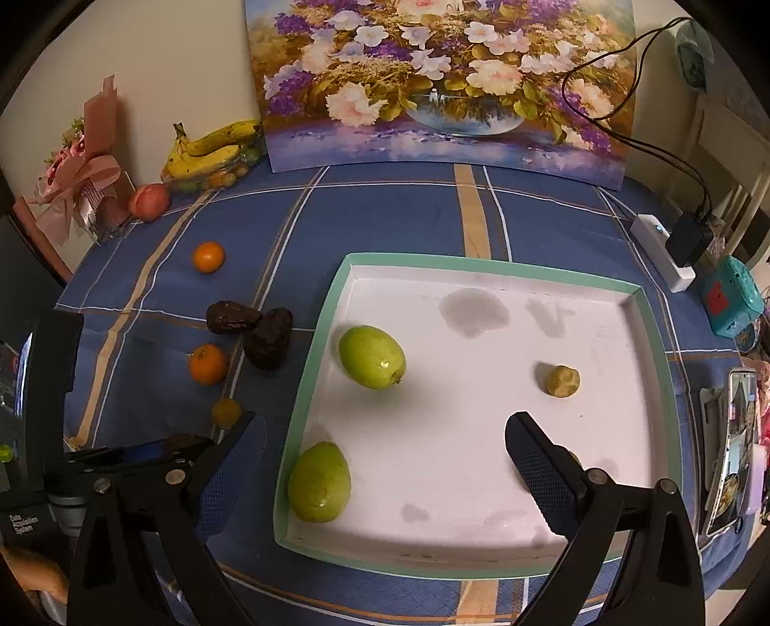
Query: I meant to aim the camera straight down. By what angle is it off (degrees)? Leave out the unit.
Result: 35
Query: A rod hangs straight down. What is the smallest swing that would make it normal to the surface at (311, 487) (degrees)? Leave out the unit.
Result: 6
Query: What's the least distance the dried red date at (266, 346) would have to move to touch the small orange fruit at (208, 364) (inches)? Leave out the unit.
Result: 1.0
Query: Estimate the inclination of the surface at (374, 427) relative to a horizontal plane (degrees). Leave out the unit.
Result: 0
